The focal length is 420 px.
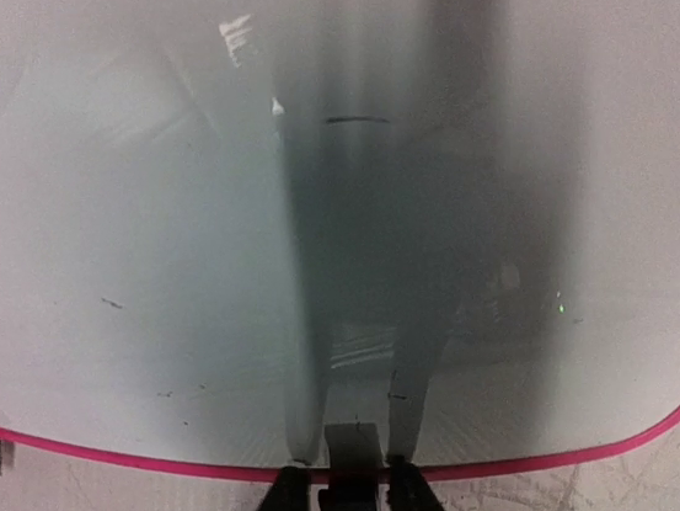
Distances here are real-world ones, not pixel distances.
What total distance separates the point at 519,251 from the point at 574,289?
0.049 feet

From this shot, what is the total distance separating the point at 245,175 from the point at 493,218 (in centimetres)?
3.8

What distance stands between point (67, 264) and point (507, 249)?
0.270 ft

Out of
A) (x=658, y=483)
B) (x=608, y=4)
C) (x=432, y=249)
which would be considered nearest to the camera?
(x=608, y=4)

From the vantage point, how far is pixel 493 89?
5.3 centimetres

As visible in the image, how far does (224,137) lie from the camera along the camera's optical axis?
0.059m

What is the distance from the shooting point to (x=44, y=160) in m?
0.062

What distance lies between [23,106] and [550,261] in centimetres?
9.4

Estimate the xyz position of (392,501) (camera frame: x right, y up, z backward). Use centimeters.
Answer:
(1.2, -5.5, -8.3)

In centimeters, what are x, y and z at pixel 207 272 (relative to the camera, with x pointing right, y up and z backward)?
(-2.3, -0.3, -7.2)

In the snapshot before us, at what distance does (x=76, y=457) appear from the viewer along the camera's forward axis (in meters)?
0.130

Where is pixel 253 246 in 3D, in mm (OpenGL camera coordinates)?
(-14, 1, -69)

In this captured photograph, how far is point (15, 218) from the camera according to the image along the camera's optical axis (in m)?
0.068

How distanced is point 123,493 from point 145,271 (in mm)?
107

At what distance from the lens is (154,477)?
12.6cm

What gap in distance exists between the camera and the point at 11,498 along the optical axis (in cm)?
12.6

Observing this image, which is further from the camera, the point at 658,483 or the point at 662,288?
the point at 658,483

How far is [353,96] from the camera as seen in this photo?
0.181ft

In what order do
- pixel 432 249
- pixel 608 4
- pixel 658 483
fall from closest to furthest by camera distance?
pixel 608 4
pixel 432 249
pixel 658 483

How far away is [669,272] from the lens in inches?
2.57

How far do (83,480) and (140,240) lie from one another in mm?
124

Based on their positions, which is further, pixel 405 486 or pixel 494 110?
pixel 405 486

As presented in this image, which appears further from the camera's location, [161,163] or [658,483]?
[658,483]
